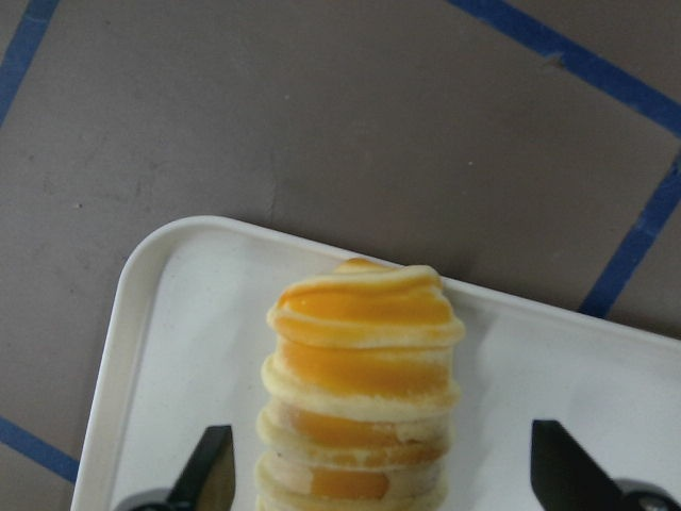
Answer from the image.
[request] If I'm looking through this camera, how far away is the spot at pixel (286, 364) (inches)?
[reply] Roughly 6.2in from the viewpoint.
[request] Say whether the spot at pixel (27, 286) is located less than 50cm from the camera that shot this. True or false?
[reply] true
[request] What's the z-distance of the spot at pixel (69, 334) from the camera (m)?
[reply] Estimated at 0.195m.
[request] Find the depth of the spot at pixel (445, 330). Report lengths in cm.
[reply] The camera is 15.7cm from the spot at pixel (445, 330).
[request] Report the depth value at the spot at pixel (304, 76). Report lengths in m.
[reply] Approximately 0.181m.
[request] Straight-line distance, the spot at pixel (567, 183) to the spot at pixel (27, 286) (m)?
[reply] That's roughly 0.210m.
